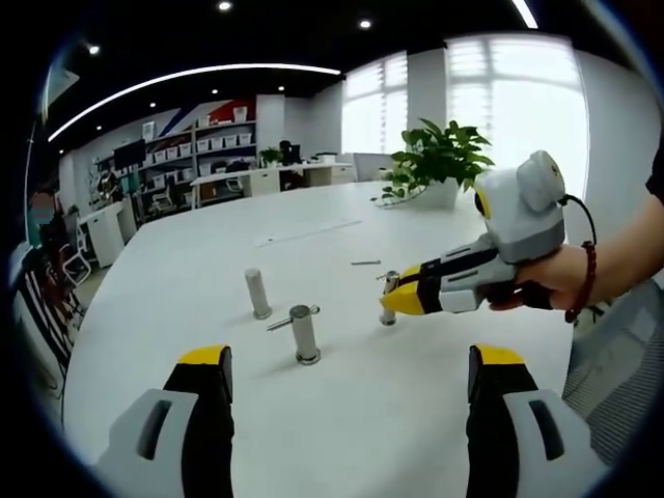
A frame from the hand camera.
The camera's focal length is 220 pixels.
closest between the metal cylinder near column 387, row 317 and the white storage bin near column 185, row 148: the metal cylinder
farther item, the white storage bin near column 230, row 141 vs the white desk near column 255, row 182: the white storage bin
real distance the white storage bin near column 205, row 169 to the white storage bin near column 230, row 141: 853mm
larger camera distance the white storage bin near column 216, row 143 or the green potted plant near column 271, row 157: the white storage bin
